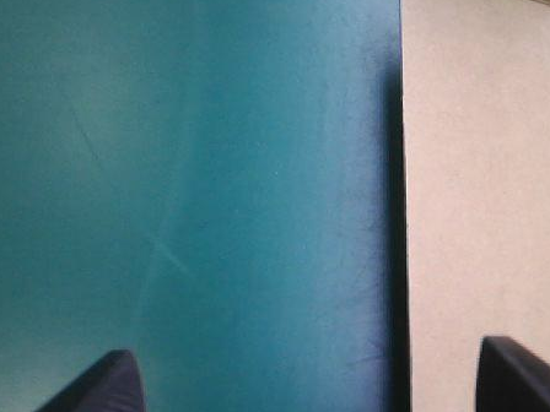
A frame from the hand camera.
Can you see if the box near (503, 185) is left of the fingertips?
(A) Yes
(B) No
(B)
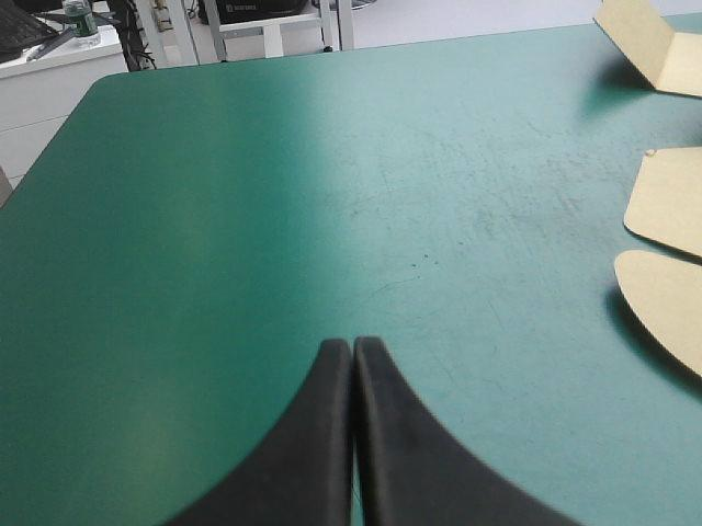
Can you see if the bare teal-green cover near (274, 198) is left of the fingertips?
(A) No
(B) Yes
(B)
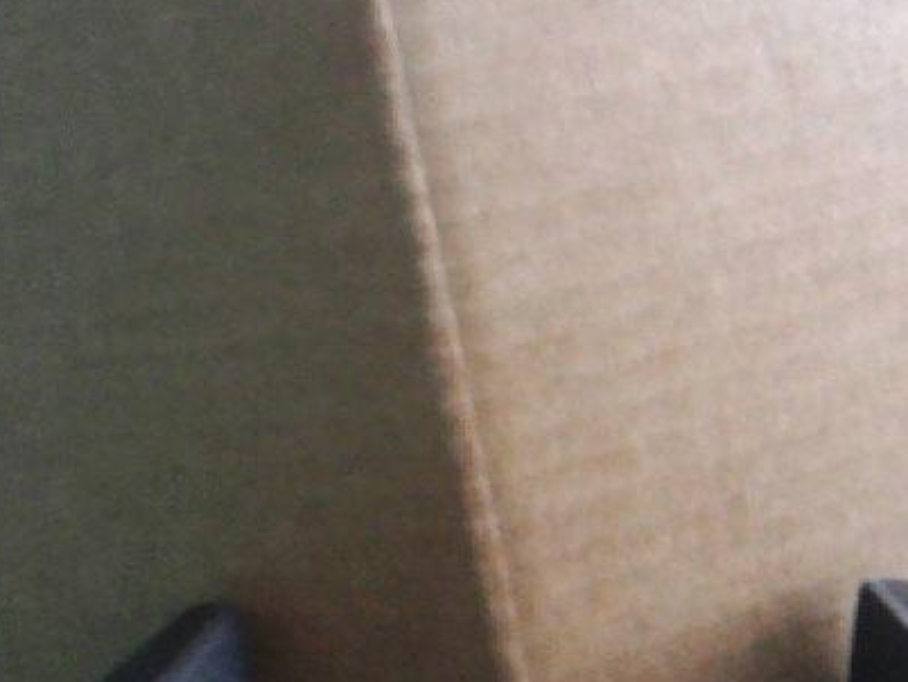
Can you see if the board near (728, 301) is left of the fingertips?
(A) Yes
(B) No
(B)
